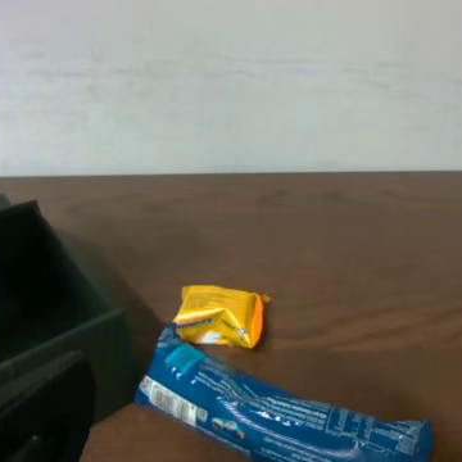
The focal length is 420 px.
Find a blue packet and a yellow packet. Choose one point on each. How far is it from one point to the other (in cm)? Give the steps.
Blue packet: at (272, 425), depth: about 22.3 cm
Yellow packet: at (217, 320), depth: about 30.8 cm
Offset in the image plane: about 5.9 cm
Depth offset = 30.8 - 22.3 = 8.5 cm
Straight-line distance = sqrt(offset in the image plane^2 + depth offset^2) = sqrt(5.9^2 + 8.5^2) = 10.3 cm
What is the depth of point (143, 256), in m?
0.426
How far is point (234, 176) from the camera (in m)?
0.595
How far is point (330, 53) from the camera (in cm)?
54.0
